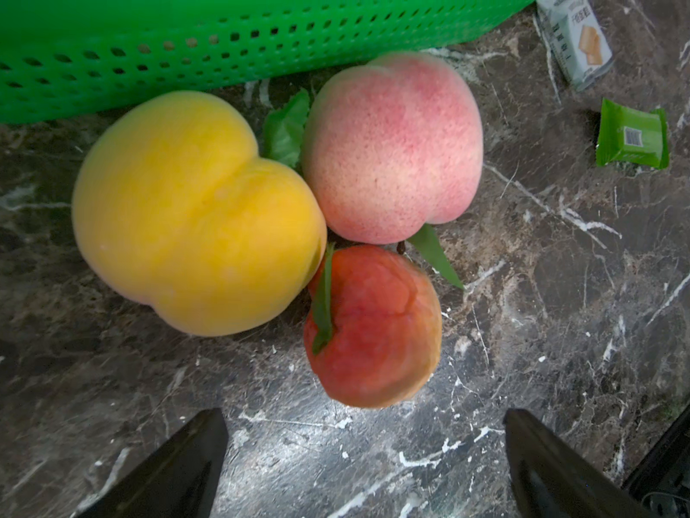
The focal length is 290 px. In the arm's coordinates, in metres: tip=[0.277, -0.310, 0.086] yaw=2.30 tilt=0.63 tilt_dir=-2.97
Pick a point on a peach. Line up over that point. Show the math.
Peach: at (393, 144)
Spot straight below the gripper: (344, 398)
Offset right in the image ~ 0.013 m
Offset up in the image ~ 0.089 m
Image right, in the arm's axes = (cos(yaw), sin(yaw)) = (cos(2.30), sin(2.30)) = (-0.666, 0.746)
Image up, in the arm's axes = (-sin(yaw), cos(yaw)) = (-0.746, -0.666)
Move = offset right * image right + offset up * image up = 0.013 * (-0.666, 0.746) + 0.089 * (-0.746, -0.666) = (-0.075, -0.050) m
Target = tip + move = (0.277, -0.310) + (-0.075, -0.050) = (0.202, -0.360) m
Length of the move = sqrt((-0.075)**2 + (-0.050)**2) = 0.090 m
Lined up before the move (within 0.02 m)? 0.090 >= 0.02, so no
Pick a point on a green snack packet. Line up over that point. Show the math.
Green snack packet: at (631, 130)
Spot straight below the gripper: (344, 398)
Offset right in the image ~ 0.271 m
Offset up in the image ~ 0.162 m
Image right, in the arm's axes = (cos(yaw), sin(yaw)) = (cos(2.30), sin(2.30)) = (-0.666, 0.746)
Image up, in the arm's axes = (-sin(yaw), cos(yaw)) = (-0.746, -0.666)
Move = offset right * image right + offset up * image up = 0.271 * (-0.666, 0.746) + 0.162 * (-0.746, -0.666) = (-0.301, 0.094) m
Target = tip + move = (0.277, -0.310) + (-0.301, 0.094) = (-0.024, -0.216) m
Length of the move = sqrt((-0.301)**2 + 0.094**2) = 0.315 m
Lined up before the move (within 0.02 m)? 0.315 >= 0.02, so no
